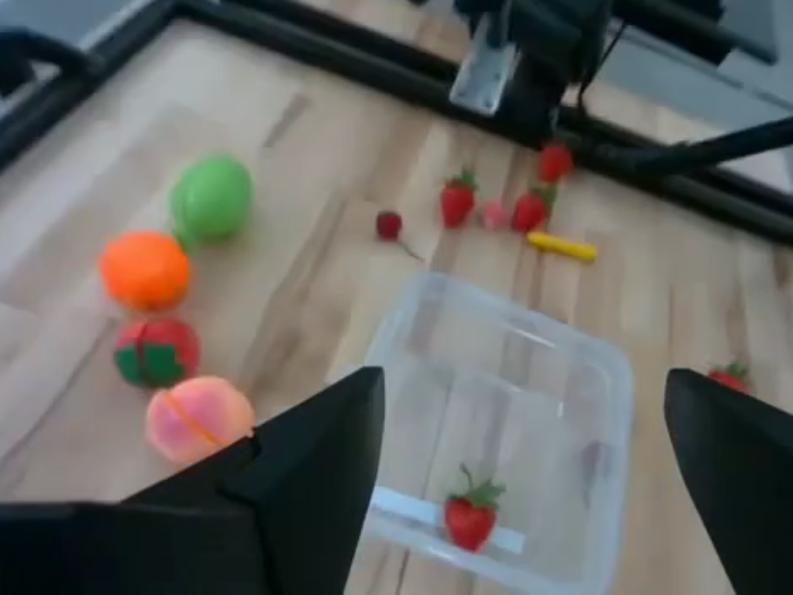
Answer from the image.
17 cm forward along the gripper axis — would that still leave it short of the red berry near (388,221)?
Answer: yes
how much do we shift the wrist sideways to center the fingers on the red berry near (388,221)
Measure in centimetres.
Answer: left 8.5 cm
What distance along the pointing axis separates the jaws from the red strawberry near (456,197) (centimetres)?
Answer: 38.7 cm
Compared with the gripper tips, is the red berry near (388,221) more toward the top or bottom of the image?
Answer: top
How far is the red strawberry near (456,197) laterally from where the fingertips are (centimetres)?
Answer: left 3.0 cm
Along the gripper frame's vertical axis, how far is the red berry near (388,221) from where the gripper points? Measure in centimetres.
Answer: down 4.3 cm
